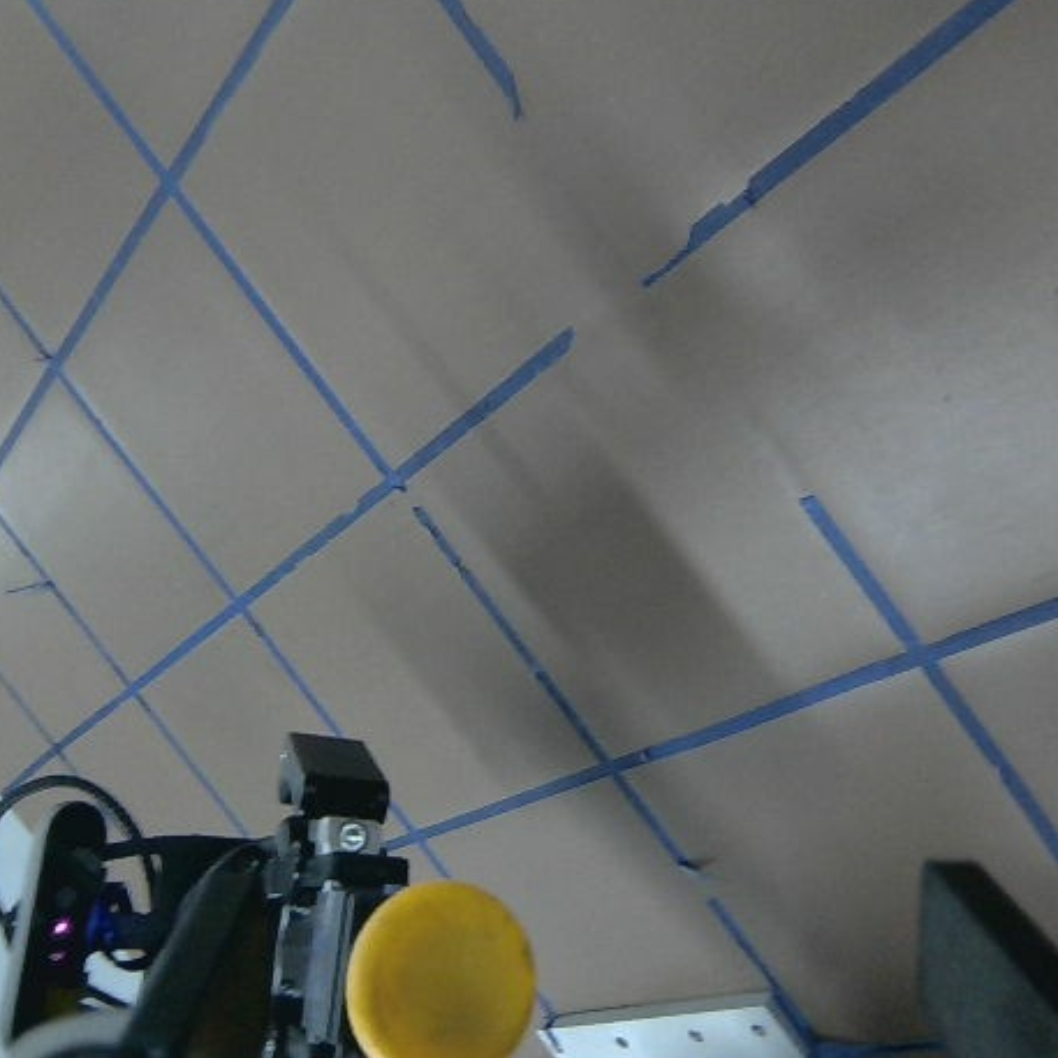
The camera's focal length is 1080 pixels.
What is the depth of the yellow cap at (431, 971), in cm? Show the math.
True size ~ 4.7 cm
Opposite edges: (348, 971), (533, 971)
Apparent size = 533 - 348 = 185 px
Distance from the camera = focal length * true size / apparent size = 1080 * 4.7 / 185 = 27.4 cm
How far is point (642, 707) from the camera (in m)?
0.678
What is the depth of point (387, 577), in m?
0.757
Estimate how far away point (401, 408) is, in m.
0.675
